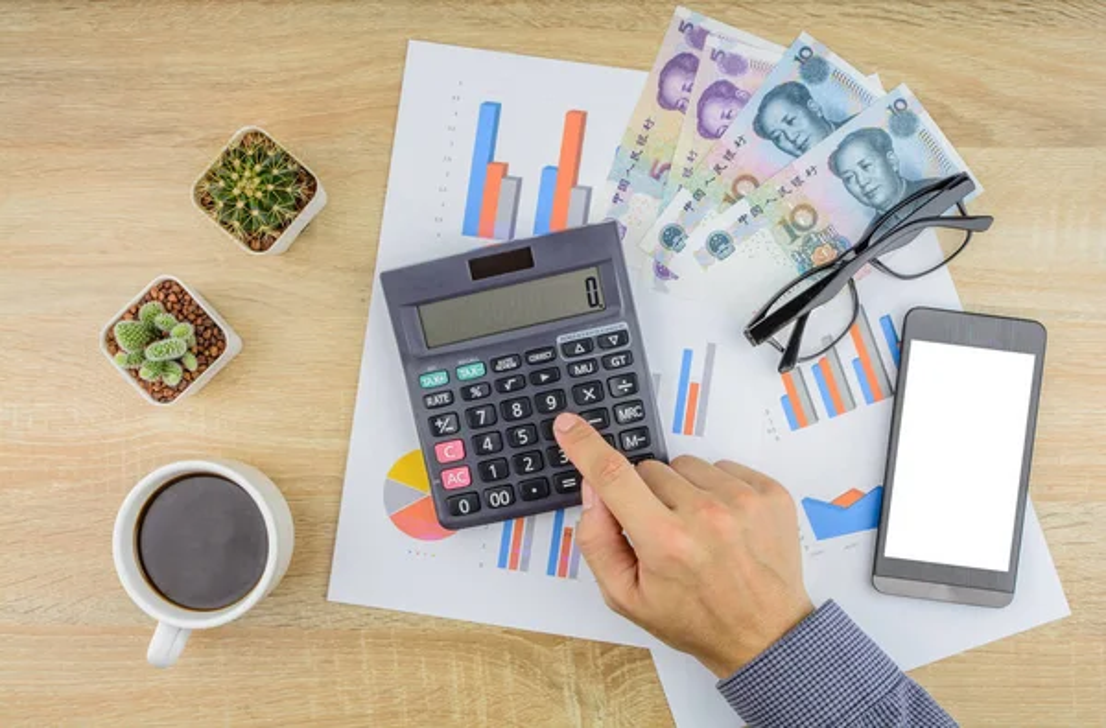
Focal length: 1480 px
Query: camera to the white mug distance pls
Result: roughly 26.9 inches
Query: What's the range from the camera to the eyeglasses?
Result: roughly 28.2 inches
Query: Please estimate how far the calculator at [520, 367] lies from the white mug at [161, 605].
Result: roughly 7.9 inches
